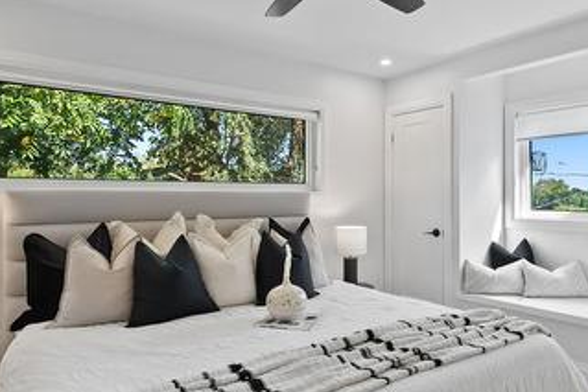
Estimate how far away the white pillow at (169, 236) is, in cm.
276.3
